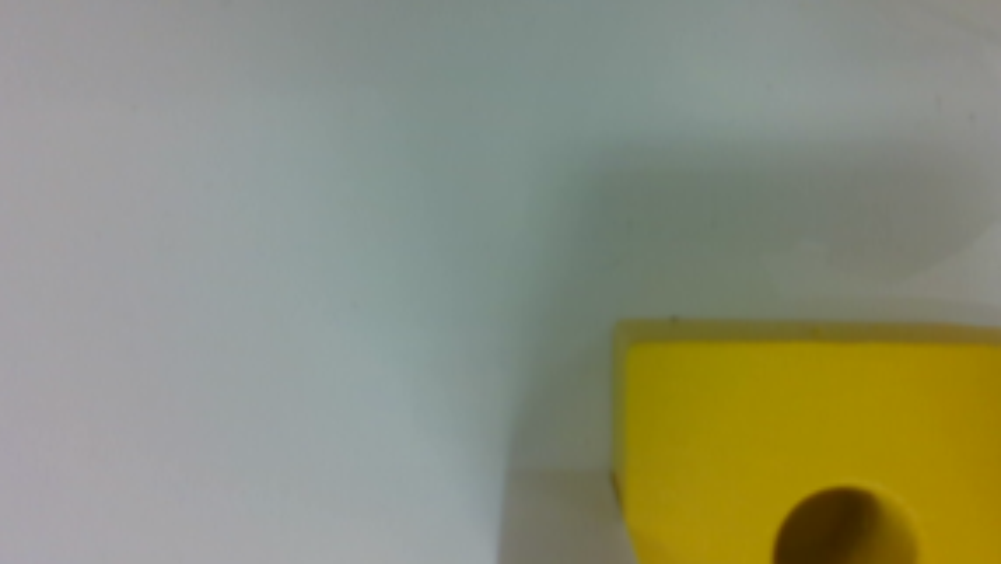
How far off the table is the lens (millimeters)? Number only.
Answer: 150
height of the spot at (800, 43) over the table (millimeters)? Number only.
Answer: 0
